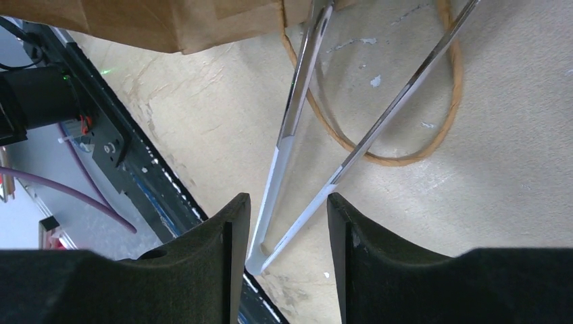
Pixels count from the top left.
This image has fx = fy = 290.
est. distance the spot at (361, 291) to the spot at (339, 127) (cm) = 12
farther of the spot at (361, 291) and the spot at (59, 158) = spot at (59, 158)
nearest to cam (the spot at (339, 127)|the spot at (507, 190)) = spot at (507, 190)
